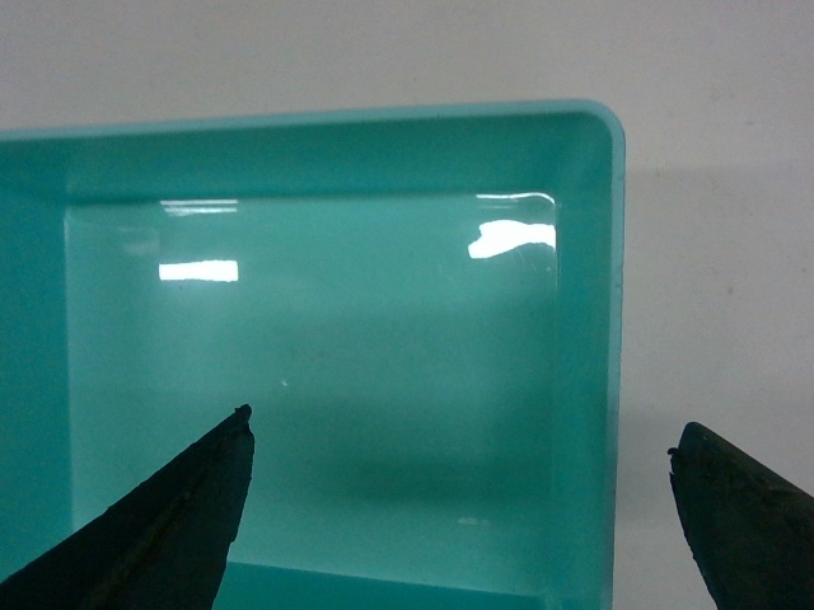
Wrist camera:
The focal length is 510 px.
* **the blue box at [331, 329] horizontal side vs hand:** Left.
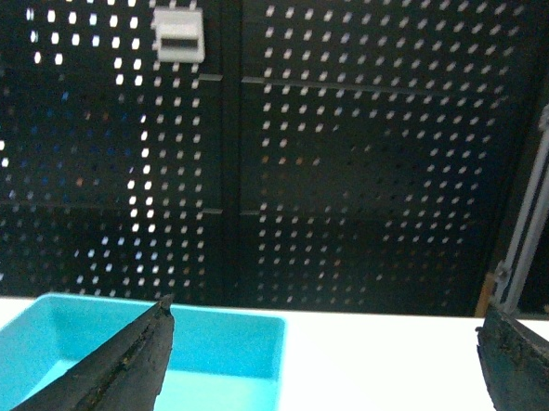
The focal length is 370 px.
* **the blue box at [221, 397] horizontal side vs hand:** Left.
